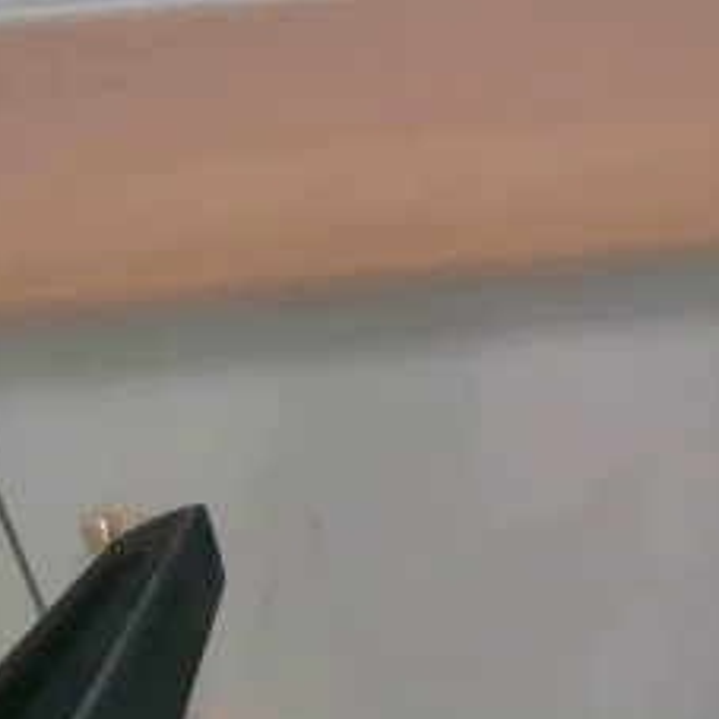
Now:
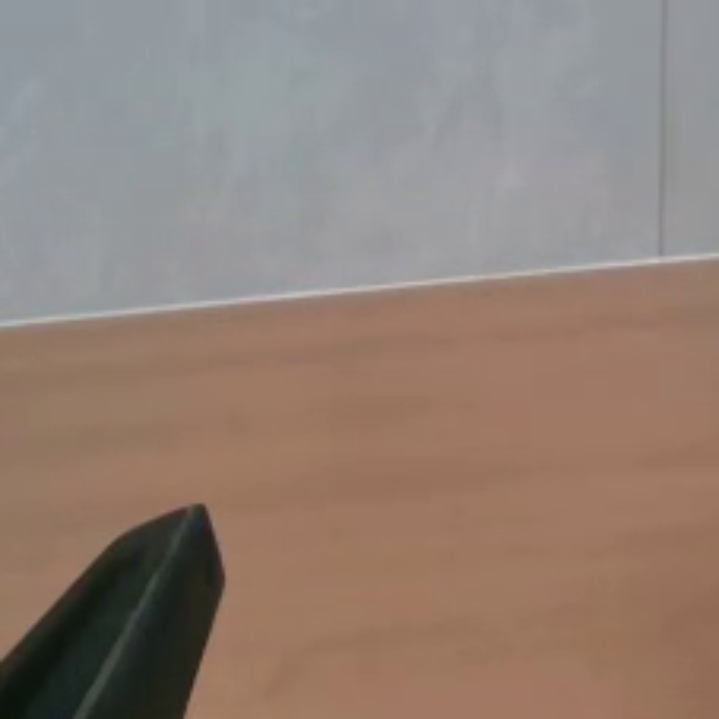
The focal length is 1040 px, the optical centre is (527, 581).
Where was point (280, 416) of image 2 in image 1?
[202, 48]
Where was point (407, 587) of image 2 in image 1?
[333, 103]
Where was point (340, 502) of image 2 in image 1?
[260, 73]
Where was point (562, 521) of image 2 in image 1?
[537, 66]
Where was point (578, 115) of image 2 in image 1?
out of view
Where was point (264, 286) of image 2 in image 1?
out of view
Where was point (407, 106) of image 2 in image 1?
out of view
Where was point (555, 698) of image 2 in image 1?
[521, 142]
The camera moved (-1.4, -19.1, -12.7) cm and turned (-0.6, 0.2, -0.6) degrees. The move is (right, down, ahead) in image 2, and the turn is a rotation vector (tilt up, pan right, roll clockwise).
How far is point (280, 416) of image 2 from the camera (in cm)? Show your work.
Match in image 1: (202, 48)
Lens distortion: small
Without the rotation = (202, 48) rotated by (0.6, -0.2, 0.6) degrees = (202, 30)
Shift in y = 30 − 416 = -386 px
Pixels from centre = 30 − 581 = -551 px
Depth = (focal length × move down − pixels from centre × move ahead) ÷ shift = (1040 × (-19.1) − (-551) × (-12.7)) ÷ (-386) = (-19864 − 6997.7) ÷ (-386) = -26861.7 ÷ (-386) = 69.6 cm
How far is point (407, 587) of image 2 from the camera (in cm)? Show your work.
Match in image 1: (333, 103)
Lens distortion: small
Without the rotation = (333, 103) rotated by (0.6, -0.2, 0.6) degrees = (333, 87)
Shift in y = 87 − 587 = -500 px
Pixels from centre = 87 − 581 = -494 px
Depth = (focal length × move down − pixels from centre × move ahead) ÷ shift = (1040 × (-19.1) − (-494) × (-12.7)) ÷ (-500) = (-19864 − 6273.8) ÷ (-500) = -26137.8 ÷ (-500) = 52.3 cm
